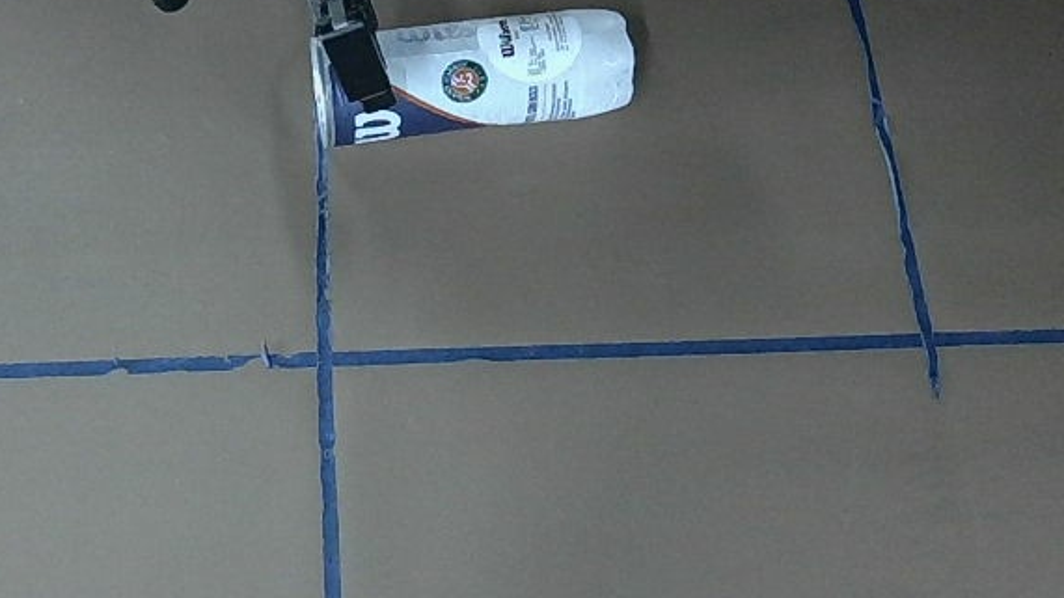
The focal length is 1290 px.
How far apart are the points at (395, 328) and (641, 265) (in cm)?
17.3
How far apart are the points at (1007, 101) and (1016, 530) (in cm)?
31.1
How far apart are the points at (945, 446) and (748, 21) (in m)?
0.333
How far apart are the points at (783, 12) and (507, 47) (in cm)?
24.5
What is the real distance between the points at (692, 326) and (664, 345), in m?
0.023
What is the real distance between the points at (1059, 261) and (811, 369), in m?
0.198
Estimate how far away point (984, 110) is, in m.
0.933
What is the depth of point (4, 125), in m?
0.890
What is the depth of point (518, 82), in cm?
85.0
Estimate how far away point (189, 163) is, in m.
0.887
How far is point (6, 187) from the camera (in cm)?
87.5
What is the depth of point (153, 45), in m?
0.920
